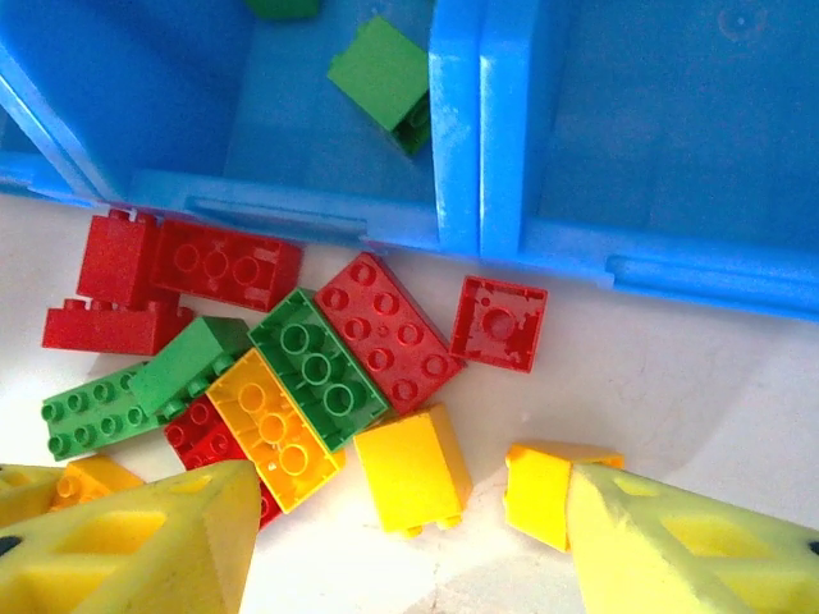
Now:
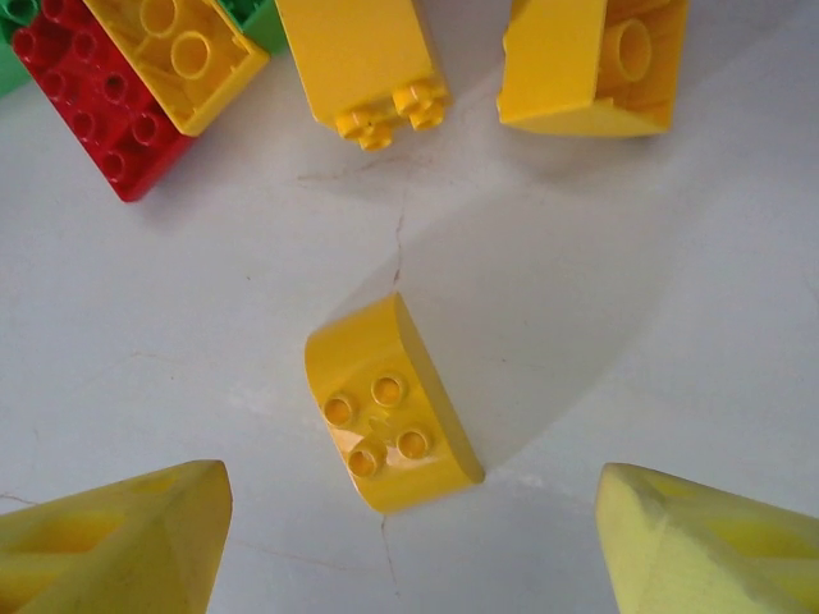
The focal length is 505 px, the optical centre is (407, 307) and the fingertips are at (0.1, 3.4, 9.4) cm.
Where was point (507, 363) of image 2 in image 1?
out of view
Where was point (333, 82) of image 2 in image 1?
[396, 512]
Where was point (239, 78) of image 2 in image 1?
[327, 482]
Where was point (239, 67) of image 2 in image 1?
[329, 477]
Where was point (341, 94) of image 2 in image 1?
[401, 520]
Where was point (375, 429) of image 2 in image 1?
out of view
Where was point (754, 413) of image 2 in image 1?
out of view
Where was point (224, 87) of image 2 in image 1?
[316, 488]
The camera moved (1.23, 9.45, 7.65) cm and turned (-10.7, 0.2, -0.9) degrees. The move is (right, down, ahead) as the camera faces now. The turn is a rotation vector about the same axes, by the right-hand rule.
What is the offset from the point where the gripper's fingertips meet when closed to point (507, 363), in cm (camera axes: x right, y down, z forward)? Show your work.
In image 1: out of view, so can't triangulate
Depth ≈ 14.9 cm
Right of the camera = (x - centre x) × depth / focal length = (507 - 407) × 14.9 / 505 = 3.0 cm
Down from the camera = (y - centre y) × depth / focal length = (363 - 307) × 14.9 / 505 = 1.7 cm
From the fingertips = (right, down, depth) - fingertips = (3.0, 1.7, 14.9) - (0.1, 3.4, 9.4) = (2.9, -1.7, 5.5) cm
Would the fingertips close on that exact spot? no
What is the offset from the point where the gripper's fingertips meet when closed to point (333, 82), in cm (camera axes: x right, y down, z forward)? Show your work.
In image 1: (396, 512)
Lens distortion: small
Without the rotation = (396, 512) rotated by (10.7, -0.2, 0.9) degrees = (393, 409)
Shift in y = 409 - 82 = 327 px
Pixels from centre = 409 - 307 = 102 px
Depth = (focal length × move down - pixels from centre × move ahead) / shift = (505 × 9.45 - 102 × 7.65) / 327 = (4772.25 - 780.3) / 327 = 3991.95 / 327 = 12.2 cm
Right of the camera = (x - centre x) × depth / focal length = (333 - 407) × 12.2 / 505 = -1.8 cm
Down from the camera = (y - centre y) × depth / focal length = (82 - 307) × 12.2 / 505 = -5.4 cm
From the fingertips = (right, down, depth) - fingertips = (-1.8, -5.4, 12.2) - (0.1, 3.4, 9.4) = (-1.9, -8.8, 2.8) cm
Would the fingertips close on that exact spot? no
